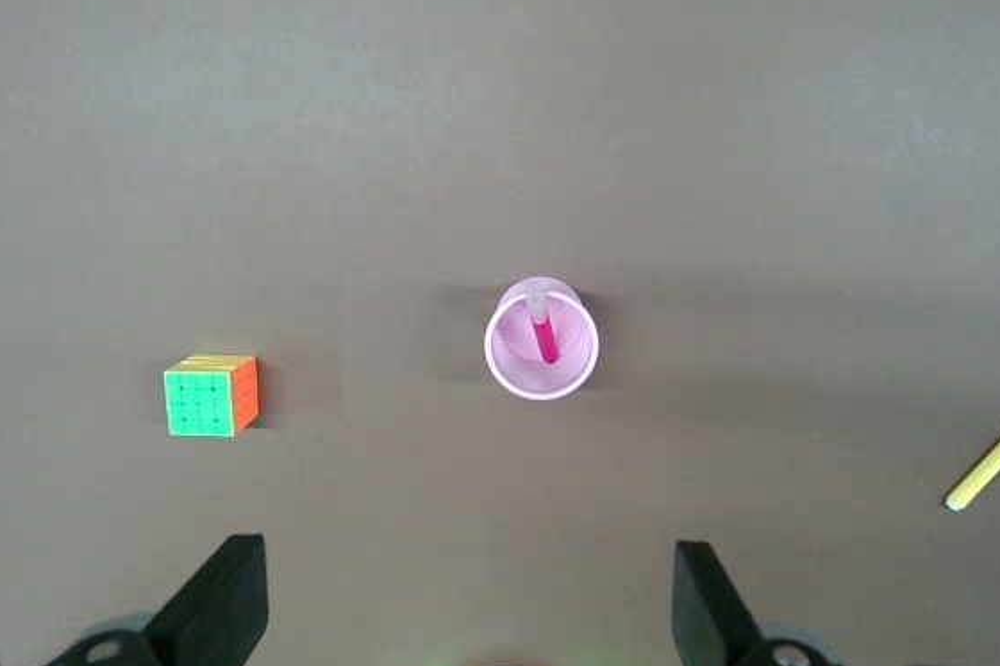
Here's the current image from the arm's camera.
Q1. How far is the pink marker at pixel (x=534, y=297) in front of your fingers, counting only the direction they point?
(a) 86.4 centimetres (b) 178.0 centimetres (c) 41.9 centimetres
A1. (c)

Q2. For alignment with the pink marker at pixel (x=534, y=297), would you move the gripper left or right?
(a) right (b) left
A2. (a)

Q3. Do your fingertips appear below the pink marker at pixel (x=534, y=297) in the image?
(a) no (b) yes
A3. (b)

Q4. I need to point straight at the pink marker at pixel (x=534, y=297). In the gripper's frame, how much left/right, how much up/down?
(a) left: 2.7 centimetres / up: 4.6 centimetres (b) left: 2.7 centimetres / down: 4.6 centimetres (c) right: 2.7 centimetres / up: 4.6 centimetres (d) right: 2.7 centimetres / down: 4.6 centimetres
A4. (c)

